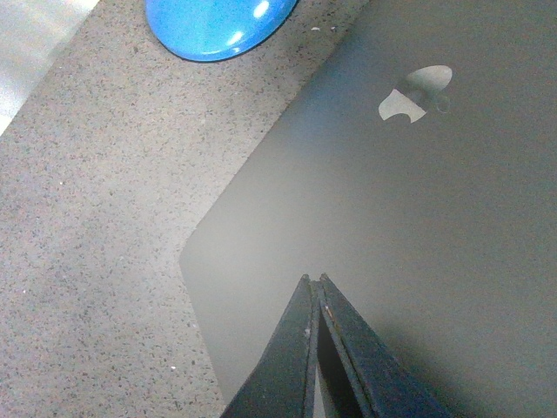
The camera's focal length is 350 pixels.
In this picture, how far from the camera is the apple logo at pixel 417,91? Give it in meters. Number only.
0.213
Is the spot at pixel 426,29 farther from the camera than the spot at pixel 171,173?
No
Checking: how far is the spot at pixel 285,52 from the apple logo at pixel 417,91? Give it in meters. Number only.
0.101
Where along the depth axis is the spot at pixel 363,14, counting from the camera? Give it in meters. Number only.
0.239
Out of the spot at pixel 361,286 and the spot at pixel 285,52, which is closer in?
spot at pixel 361,286
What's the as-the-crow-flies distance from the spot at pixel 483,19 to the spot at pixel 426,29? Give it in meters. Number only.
0.031
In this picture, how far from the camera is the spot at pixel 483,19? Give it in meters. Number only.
0.207
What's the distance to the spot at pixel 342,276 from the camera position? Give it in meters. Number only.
0.204
